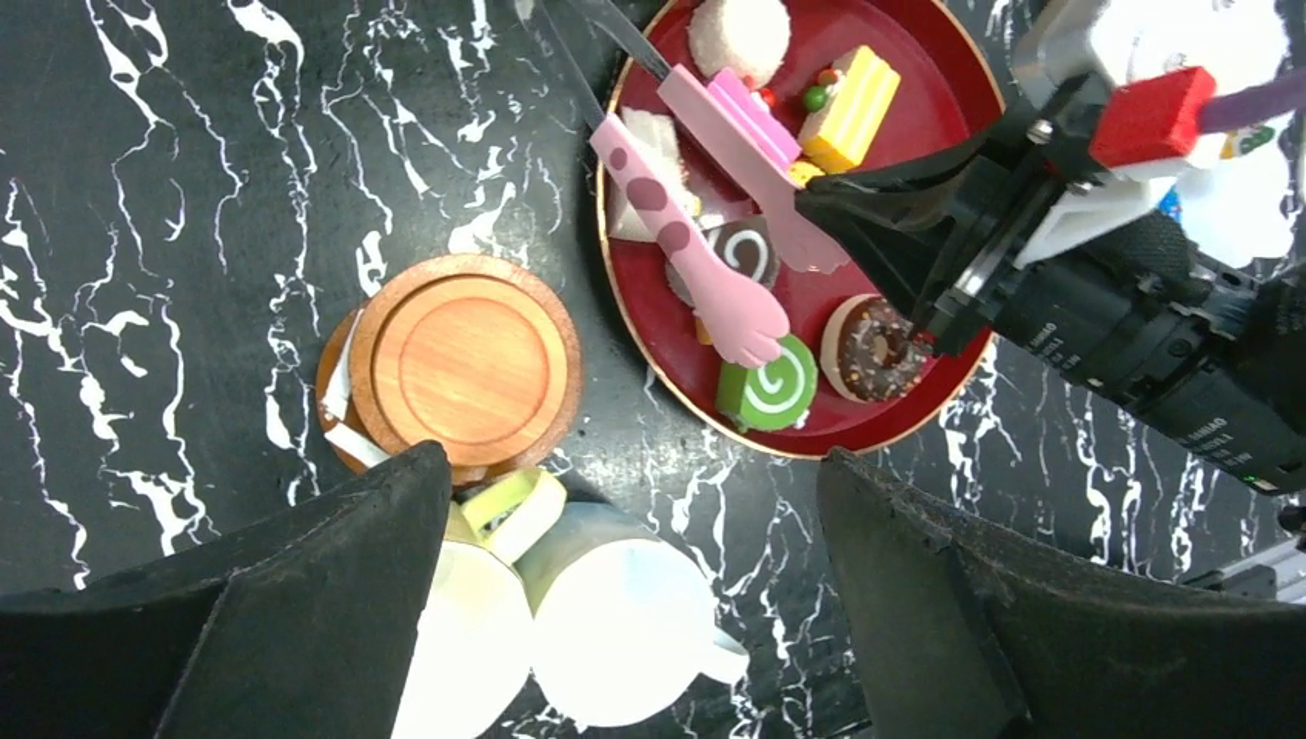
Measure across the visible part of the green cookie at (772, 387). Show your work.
Actual size: about 5.9 cm
Edge pixels: (723, 411), (816, 367)
Size in the image = sqrt((816 - 723)^2 + (411 - 367)^2) = 103 px
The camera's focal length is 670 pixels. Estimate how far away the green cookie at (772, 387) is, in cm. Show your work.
Depth = focal length * actual size / size in the image = 670 * 5.9 / 103 = 38.4 cm
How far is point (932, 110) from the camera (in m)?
0.445
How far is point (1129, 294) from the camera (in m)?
0.213
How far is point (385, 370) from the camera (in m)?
0.298
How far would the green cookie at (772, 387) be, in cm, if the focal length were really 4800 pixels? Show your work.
Depth = focal length * actual size / size in the image = 4800 * 5.9 / 103 = 275.0 cm
